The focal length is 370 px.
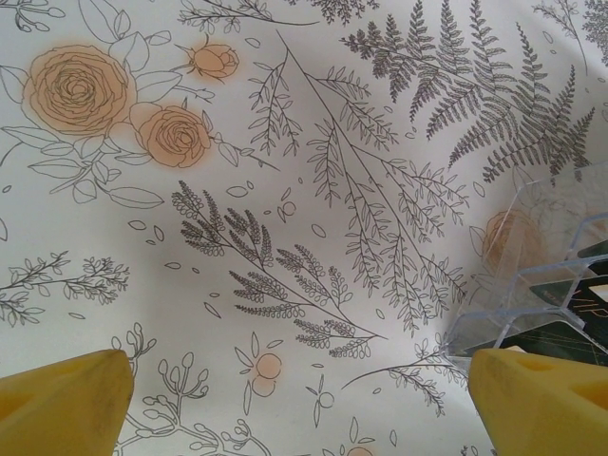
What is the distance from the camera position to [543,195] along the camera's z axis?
7.96 inches

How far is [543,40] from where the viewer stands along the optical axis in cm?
21.6

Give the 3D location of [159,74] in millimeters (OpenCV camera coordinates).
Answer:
(-64, -66, 158)

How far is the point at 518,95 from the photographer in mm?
206

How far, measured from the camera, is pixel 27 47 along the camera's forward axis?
146mm

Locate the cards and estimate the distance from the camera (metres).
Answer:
[541, 344], 0.146 metres

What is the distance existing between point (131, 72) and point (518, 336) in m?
0.193

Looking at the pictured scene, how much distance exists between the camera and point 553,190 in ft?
0.670

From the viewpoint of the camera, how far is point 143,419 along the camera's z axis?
14.1cm

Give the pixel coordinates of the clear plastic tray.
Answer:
(532, 267)

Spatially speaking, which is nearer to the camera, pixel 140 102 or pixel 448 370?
pixel 140 102

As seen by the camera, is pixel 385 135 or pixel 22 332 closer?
pixel 22 332

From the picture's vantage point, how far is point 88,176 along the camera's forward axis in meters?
0.146

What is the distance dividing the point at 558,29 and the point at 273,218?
209mm

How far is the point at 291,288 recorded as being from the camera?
16.1cm

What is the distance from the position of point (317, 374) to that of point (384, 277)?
5.3 cm

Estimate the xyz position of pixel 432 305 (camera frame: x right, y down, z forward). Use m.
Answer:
(0.060, 0.037, 0.177)

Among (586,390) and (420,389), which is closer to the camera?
(586,390)

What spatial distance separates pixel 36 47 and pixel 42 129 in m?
0.034
